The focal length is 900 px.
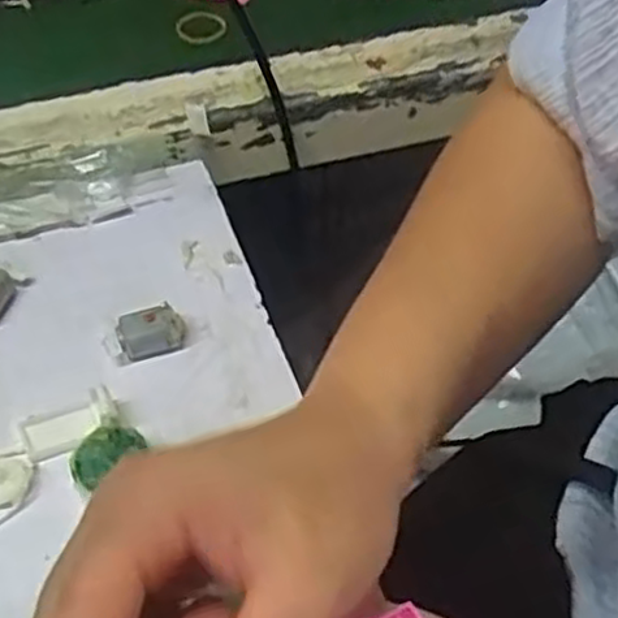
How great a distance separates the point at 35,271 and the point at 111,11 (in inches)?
9.24

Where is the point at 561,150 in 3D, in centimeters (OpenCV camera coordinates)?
(9.6, -6.0, 37.1)

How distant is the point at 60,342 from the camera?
0.402m

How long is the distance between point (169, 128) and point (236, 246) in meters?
0.087

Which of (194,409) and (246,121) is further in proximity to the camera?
(246,121)

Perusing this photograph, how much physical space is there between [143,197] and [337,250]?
0.190 metres

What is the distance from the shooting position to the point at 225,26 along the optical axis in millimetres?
564

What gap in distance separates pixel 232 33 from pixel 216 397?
292mm

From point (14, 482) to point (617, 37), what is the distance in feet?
0.897

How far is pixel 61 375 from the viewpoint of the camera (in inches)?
15.33

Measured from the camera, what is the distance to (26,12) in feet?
1.881

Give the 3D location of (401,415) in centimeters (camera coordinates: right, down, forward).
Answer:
(2.7, 3.3, 27.5)

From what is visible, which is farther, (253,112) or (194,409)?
(253,112)

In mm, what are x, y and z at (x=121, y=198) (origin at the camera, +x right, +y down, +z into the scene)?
(-96, -56, 458)

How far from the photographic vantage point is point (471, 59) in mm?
535

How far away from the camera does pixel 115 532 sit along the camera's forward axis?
0.222m

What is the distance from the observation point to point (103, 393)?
1.203ft

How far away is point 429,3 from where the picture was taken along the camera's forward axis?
23.69 inches

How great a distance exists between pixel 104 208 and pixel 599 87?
23.7 cm

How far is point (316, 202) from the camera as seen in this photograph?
58.9 centimetres
